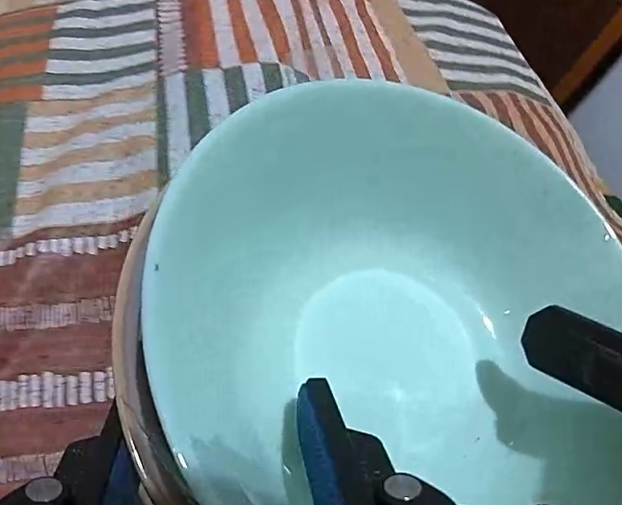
Say the depth of the spot at <381, 213>. Use mm. -> 161
Guess how far the spot at <576, 246> is from the lens. Use mm. -> 155
distance from camera to the spot at <518, 111>? Use mm. -> 364
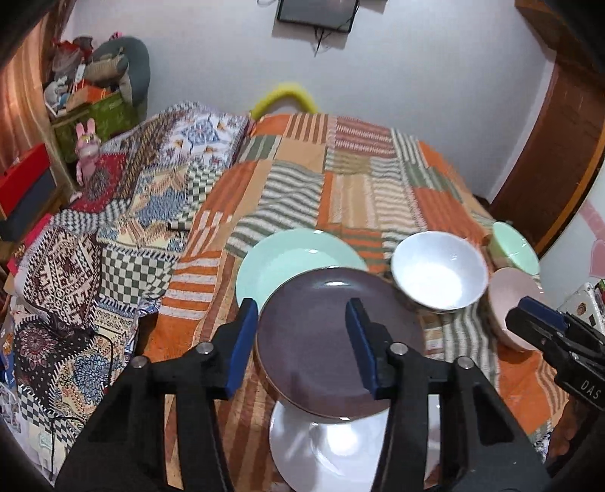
Say the depth of the spot at <185, 270>. Use mm. -> 282
Guess how far the spot at <360, 63> is from the lens. Use mm. -> 1028
distance from camera to the spot at <309, 387>? Use mm. -> 194
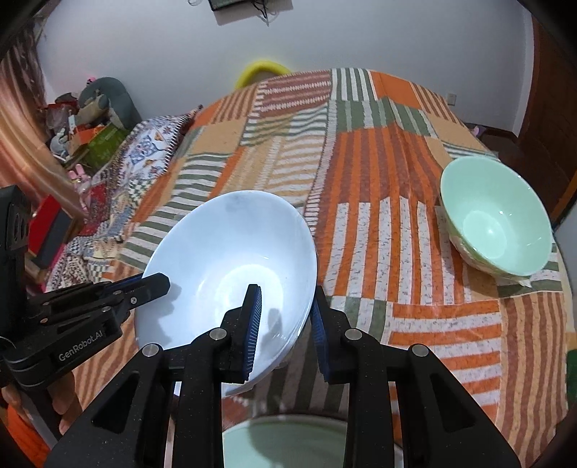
Say the depth of the spot at <294, 282>. Use mm. -> 142
Guess how far the spot at <401, 324> is from the lens. Use mm. -> 157
distance from camera to the spot at <426, 287>? Use mm. -> 167
